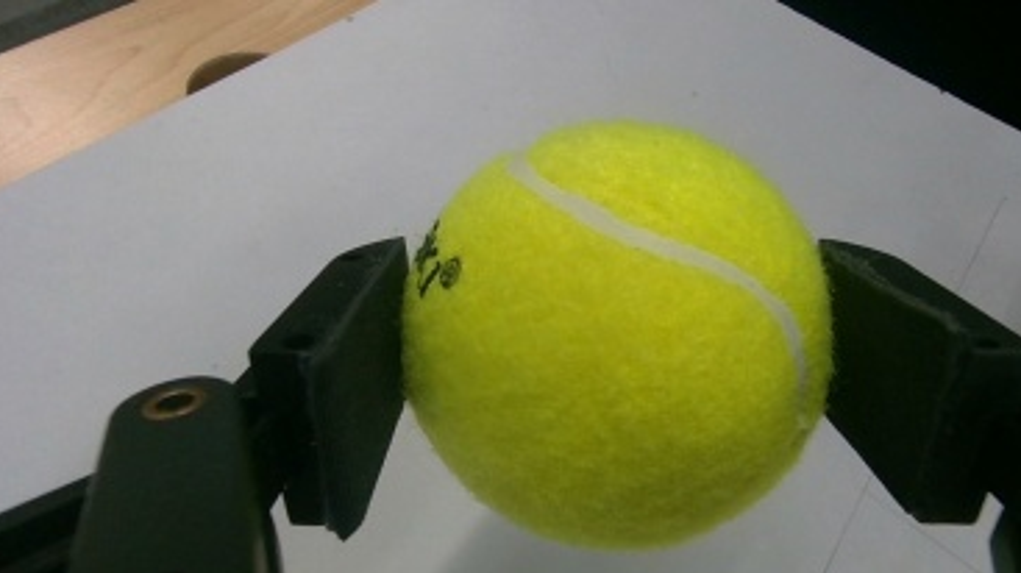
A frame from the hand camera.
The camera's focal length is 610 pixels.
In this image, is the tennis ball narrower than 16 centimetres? yes
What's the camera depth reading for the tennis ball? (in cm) 8
